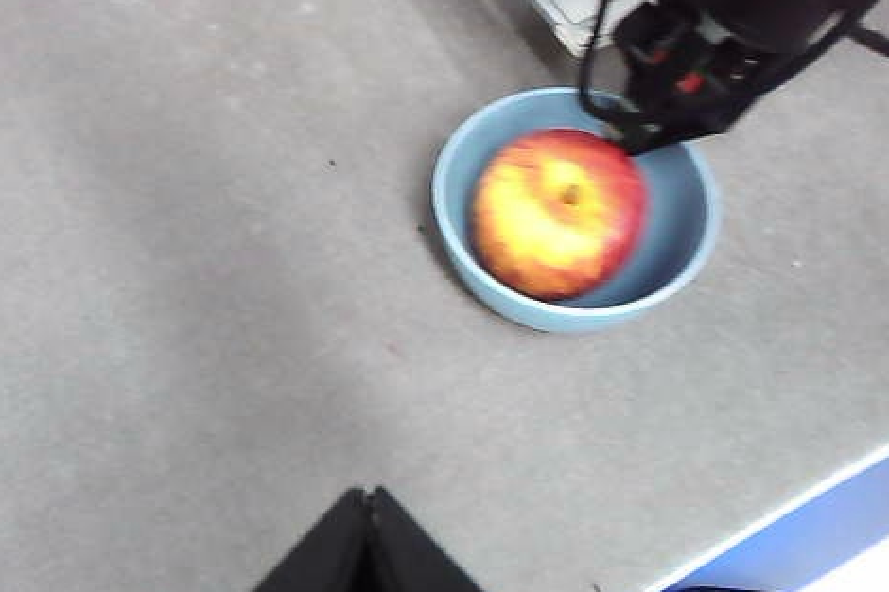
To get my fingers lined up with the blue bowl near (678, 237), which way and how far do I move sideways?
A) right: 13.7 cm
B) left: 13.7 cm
A) right: 13.7 cm
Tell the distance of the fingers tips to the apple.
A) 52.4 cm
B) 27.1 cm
B) 27.1 cm
